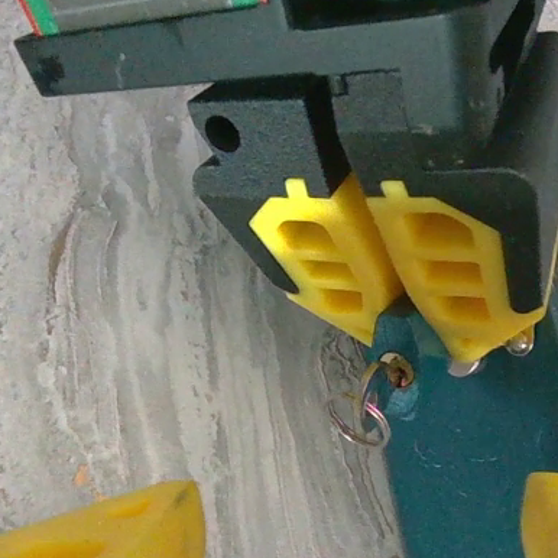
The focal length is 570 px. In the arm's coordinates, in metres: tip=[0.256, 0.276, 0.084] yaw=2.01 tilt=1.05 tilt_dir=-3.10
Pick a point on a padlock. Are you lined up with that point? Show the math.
Padlock: pixel (399, 373)
Spot straight below the gripper: (214, 535)
Gap right in the picture ≈ 0.020 m
Gap up in the picture ≈ 0.030 m
Picture right, in the arm's axes = (cos(yaw), sin(yaw)) = (cos(2.01), sin(2.01)) = (-0.425, 0.905)
Picture up, in the arm's axes = (-sin(yaw), cos(yaw)) = (-0.905, -0.425)
Move = gap right × picture right + gap up × picture up = 0.020 × (-0.425, 0.905) + 0.030 × (-0.905, -0.425) = (-0.036, 0.005) m
Target = tip + move = (0.256, 0.276) + (-0.036, 0.005) = (0.220, 0.281) m
Length of the move = √((-0.036)² + 0.005²) = 0.036 m
Lined up (within 0.02 m)? 0.036 ≥ 0.02, so no
